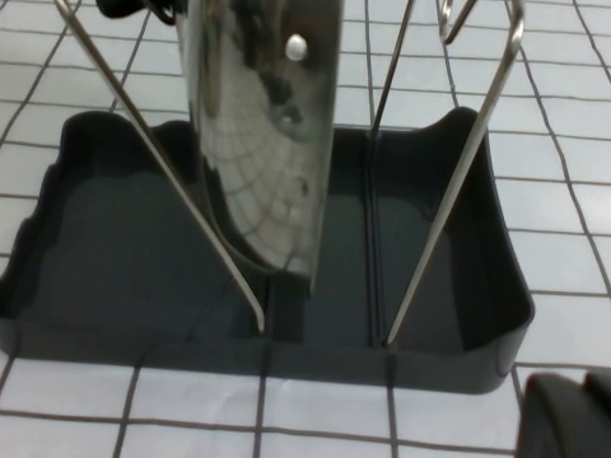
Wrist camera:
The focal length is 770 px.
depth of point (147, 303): 37.9 centimeters.
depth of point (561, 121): 52.4 centimeters.
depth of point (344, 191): 44.7 centimeters.
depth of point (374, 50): 56.4 centimeters.
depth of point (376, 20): 59.4 centimeters.
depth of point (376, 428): 33.9 centimeters.
